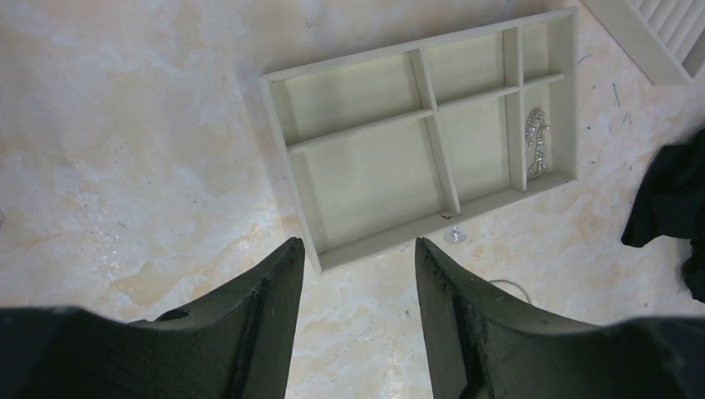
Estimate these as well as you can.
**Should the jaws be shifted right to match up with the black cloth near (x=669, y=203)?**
yes

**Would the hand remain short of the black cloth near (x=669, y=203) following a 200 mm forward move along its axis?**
no

